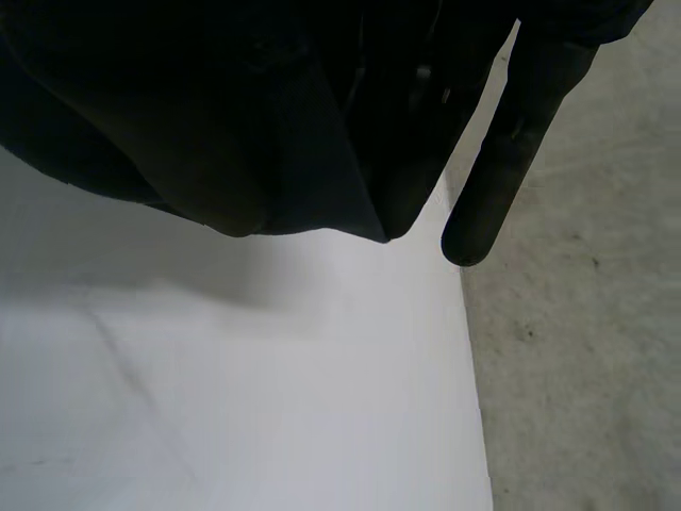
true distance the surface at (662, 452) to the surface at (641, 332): 12.7 cm
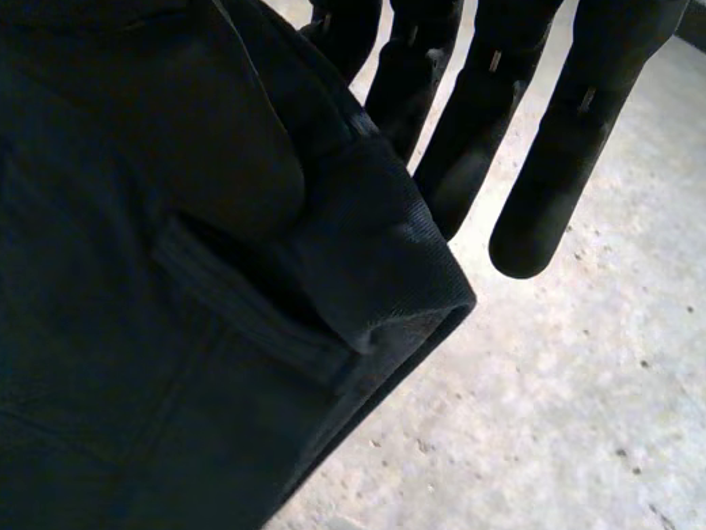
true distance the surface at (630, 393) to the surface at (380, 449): 31.4 cm
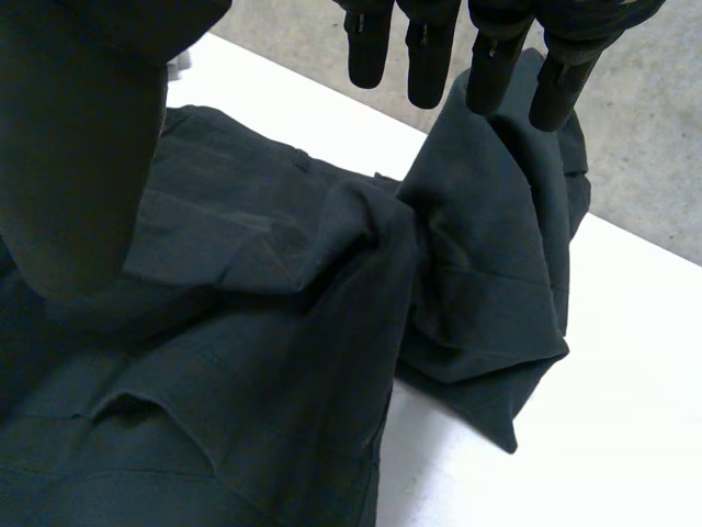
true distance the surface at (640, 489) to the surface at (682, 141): 49.0 cm
